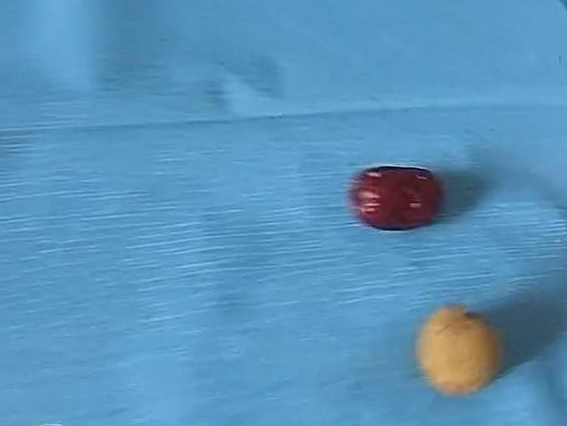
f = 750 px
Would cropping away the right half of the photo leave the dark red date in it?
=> No
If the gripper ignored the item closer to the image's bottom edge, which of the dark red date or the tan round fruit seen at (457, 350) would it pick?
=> The dark red date
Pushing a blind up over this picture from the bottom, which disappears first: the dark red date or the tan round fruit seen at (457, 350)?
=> The tan round fruit
